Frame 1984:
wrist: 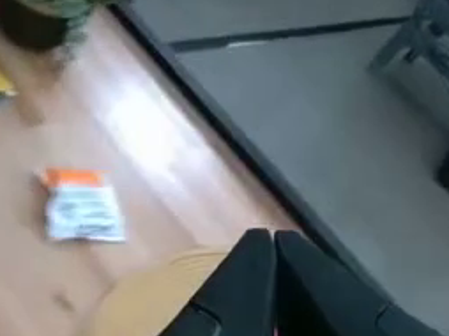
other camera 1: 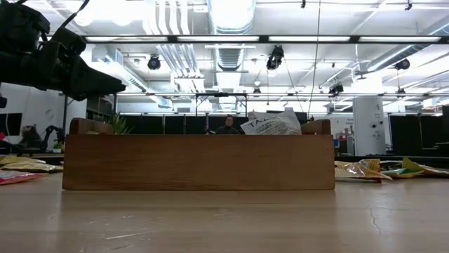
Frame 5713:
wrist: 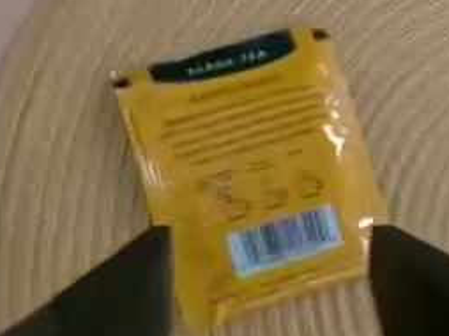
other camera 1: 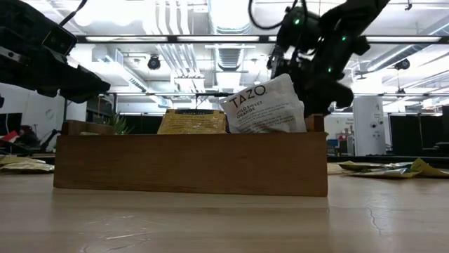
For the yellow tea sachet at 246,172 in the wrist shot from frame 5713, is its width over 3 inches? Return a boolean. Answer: false
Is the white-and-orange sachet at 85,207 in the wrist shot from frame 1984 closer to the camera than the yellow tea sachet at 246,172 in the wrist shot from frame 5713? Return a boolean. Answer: false
